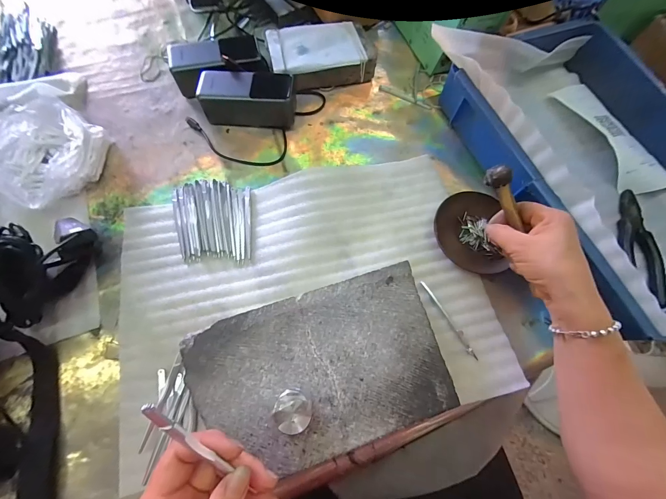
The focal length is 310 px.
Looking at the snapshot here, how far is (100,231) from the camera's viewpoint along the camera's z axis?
0.40 meters

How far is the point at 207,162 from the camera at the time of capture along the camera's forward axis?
0.44 meters

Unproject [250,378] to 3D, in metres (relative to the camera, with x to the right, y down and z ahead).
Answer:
(-0.079, 0.124, 0.294)

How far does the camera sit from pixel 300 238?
1.292 ft

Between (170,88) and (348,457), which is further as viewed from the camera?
(170,88)

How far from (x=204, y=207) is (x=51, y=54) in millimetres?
400

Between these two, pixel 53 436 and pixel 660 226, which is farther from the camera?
pixel 660 226

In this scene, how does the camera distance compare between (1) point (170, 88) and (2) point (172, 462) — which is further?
(1) point (170, 88)

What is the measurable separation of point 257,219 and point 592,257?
1.285ft

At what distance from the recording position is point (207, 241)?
392 mm

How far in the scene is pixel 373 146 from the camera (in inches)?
18.31

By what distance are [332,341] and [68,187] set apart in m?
0.39

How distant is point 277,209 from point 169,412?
25.9 centimetres

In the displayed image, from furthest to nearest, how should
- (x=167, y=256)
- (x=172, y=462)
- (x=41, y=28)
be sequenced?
(x=41, y=28) > (x=167, y=256) > (x=172, y=462)

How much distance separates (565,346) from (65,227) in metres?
0.54

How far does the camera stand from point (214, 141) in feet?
1.48

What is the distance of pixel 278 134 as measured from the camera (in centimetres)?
46.1

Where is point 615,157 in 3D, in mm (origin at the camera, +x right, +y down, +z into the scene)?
(411, -134, 447)

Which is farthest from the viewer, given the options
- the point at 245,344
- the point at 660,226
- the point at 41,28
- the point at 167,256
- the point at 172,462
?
the point at 41,28

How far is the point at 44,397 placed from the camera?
0.33 m

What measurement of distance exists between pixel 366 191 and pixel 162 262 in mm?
281

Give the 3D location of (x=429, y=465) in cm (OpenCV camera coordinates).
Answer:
(12.0, 26.9, 38.2)

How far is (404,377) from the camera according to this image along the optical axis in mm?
302
